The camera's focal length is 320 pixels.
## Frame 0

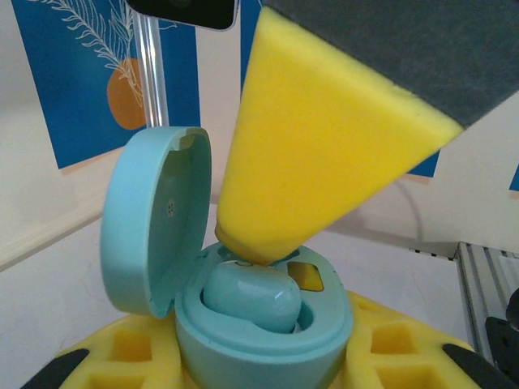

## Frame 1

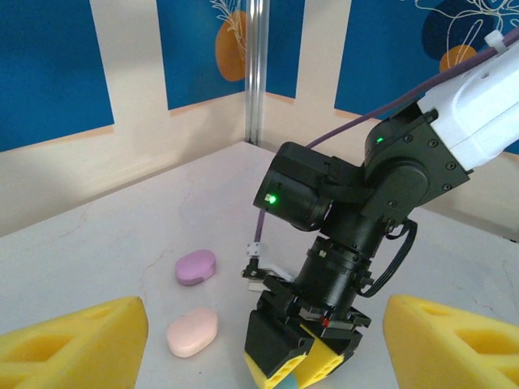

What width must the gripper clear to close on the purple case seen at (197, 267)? The purple case seen at (197, 267) has a width of 5.9 centimeters.
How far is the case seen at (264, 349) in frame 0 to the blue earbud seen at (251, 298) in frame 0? The real-world distance between the case seen at (264, 349) in frame 0 and the blue earbud seen at (251, 298) in frame 0 is approximately 1.0 centimeters.
